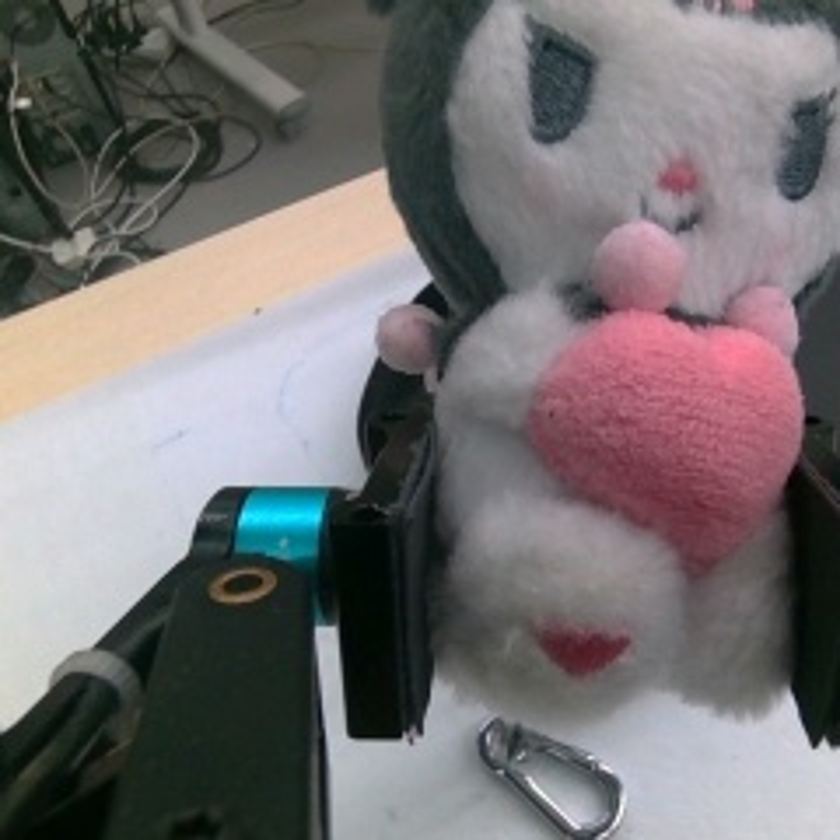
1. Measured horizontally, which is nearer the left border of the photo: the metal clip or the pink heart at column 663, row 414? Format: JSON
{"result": "the metal clip"}
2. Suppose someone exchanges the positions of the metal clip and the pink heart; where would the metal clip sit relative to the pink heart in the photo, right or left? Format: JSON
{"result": "right"}
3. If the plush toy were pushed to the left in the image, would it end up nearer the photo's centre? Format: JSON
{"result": "yes"}
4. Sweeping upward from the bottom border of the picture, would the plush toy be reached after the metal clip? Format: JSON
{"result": "yes"}
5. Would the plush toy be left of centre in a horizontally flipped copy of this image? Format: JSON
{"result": "yes"}
